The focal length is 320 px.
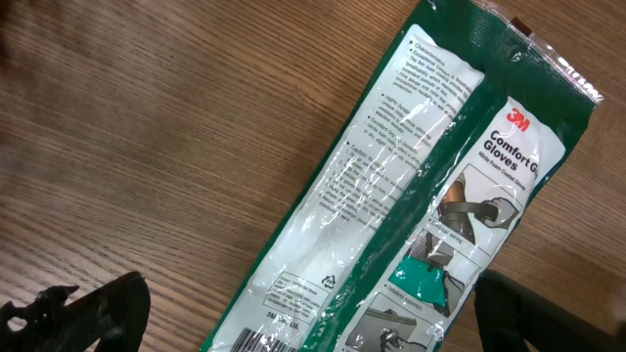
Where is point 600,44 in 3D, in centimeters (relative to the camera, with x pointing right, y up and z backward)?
(19.2, 8.9, -21.2)

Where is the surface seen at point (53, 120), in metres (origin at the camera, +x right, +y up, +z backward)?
(-0.140, 0.030, -0.169)

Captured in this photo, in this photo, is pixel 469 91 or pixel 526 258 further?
pixel 526 258

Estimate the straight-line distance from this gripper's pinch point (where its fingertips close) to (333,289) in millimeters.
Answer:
99

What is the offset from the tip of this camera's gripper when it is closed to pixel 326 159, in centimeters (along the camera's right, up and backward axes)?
(0.8, 4.3, -8.6)

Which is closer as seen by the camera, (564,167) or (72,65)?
(72,65)

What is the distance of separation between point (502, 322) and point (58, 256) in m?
0.21

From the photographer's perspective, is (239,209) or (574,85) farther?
(574,85)

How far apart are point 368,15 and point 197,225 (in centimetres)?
16.0

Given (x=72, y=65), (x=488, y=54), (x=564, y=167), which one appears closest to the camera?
(x=72, y=65)

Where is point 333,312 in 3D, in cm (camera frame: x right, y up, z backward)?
(1.1, -8.1, -18.9)

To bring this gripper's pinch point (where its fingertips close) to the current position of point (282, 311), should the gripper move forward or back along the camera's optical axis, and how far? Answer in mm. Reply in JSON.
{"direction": "forward", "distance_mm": 85}

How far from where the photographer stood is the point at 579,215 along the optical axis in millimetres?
221

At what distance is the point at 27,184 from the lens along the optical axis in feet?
0.56

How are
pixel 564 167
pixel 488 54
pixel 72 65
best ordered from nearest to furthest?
pixel 72 65 < pixel 488 54 < pixel 564 167

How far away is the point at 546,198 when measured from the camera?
0.22 metres

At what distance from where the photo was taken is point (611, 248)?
0.748 ft

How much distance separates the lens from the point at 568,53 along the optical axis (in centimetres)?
20.9

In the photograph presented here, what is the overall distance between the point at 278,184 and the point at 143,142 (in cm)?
7.9

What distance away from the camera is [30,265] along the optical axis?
174 millimetres

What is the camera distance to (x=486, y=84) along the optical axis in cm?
18.7

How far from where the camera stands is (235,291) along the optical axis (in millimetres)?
191

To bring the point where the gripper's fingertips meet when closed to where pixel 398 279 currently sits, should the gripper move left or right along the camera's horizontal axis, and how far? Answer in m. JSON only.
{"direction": "right", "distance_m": 0.052}

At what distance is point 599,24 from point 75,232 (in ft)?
1.15

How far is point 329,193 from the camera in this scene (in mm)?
181

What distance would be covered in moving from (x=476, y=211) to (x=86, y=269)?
0.763ft

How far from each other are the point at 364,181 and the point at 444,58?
86 mm
